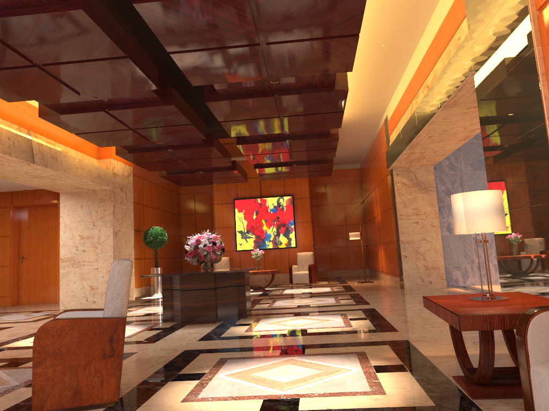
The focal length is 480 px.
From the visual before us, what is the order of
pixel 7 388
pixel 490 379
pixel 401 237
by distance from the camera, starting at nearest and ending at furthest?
pixel 490 379, pixel 7 388, pixel 401 237

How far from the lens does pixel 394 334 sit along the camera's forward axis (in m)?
5.11

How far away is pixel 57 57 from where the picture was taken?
5.36m

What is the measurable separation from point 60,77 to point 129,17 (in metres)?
1.21

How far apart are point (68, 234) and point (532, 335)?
10980 millimetres

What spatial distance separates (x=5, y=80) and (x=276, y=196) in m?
10.5

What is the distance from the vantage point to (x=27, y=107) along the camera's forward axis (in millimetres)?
8743

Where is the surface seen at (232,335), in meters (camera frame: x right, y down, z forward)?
(-0.50, 1.79, 5.70)

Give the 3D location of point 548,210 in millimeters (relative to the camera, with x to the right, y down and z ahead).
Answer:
(2098, 181, 3642)

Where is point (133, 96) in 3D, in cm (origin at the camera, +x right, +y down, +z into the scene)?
(-208, -133, 703)

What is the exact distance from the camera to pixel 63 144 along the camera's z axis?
9935 mm

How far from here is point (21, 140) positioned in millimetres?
7913

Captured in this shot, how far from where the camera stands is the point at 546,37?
3592 millimetres

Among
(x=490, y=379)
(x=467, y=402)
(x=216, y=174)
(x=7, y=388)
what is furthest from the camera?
(x=216, y=174)

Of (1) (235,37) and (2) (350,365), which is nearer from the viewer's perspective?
(2) (350,365)

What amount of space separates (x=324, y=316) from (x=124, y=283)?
13.8 ft

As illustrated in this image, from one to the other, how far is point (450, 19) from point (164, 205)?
12328 mm

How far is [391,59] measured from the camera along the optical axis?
27.2ft

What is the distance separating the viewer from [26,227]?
13.2 m

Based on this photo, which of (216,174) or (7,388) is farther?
(216,174)

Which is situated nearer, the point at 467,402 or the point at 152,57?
the point at 467,402

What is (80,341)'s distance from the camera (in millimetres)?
3091

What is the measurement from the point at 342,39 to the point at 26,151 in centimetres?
574
